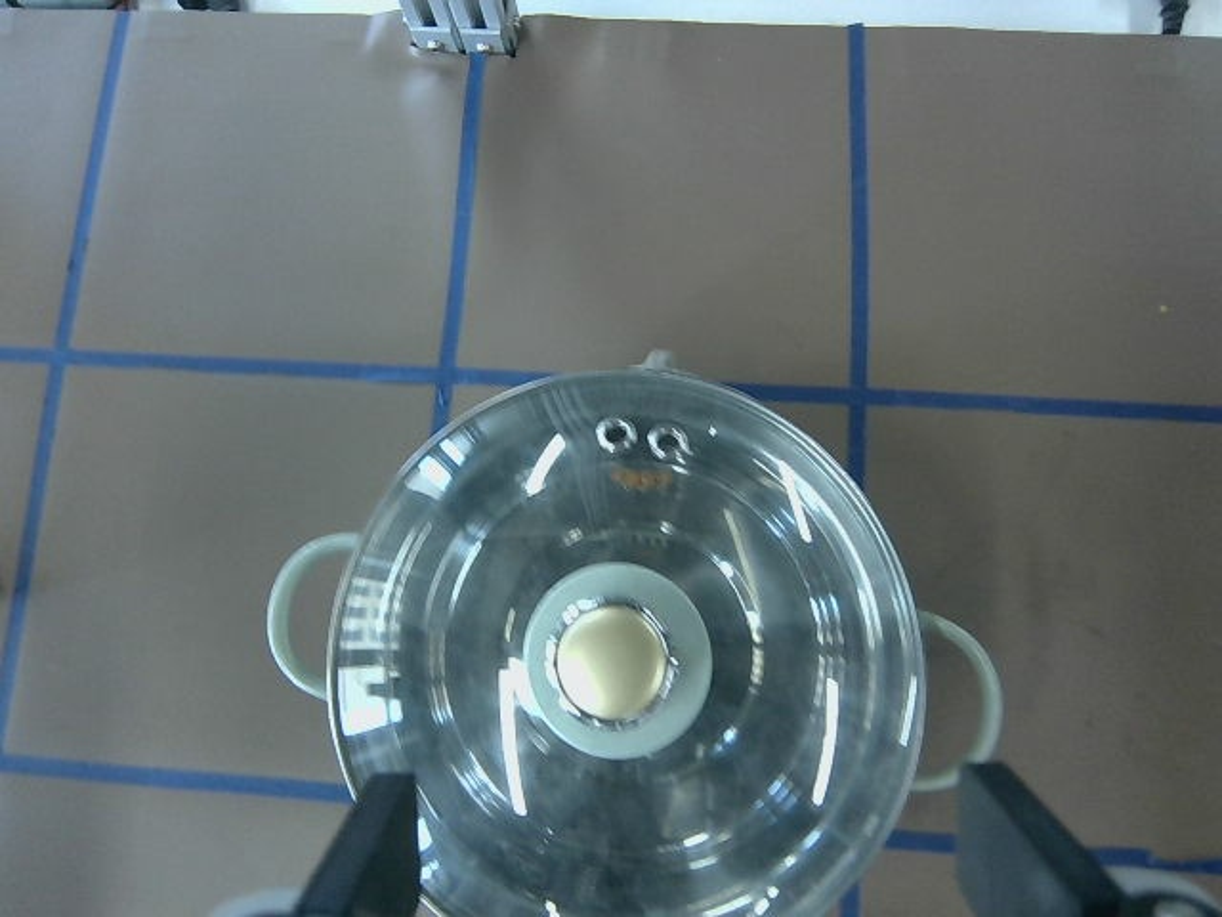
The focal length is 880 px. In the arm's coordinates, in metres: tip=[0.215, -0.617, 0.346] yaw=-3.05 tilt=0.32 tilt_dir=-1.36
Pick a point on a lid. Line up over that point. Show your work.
Lid: at (625, 631)
Going straight down, the gripper lands at: (669, 720)
Gap right in the picture ≈ -0.015 m
Gap up in the picture ≈ 0.032 m
Picture right, in the arm's axes = (cos(yaw), sin(yaw)) = (cos(-3.05), sin(-3.05)) = (-0.996, -0.091)
Picture up, in the arm's axes = (-sin(yaw), cos(yaw)) = (0.091, -0.996)
Move = gap right * picture right + gap up * picture up = -0.015 * (-0.996, -0.091) + 0.032 * (0.091, -0.996) = (0.018, -0.031) m
Target = tip + move = (0.215, -0.617) + (0.018, -0.031) = (0.233, -0.648) m
Length of the move = sqrt(0.018^2 + (-0.031)^2) = 0.036 m
Lined up before moving (within 0.02 m)? 0.036 >= 0.02, so no
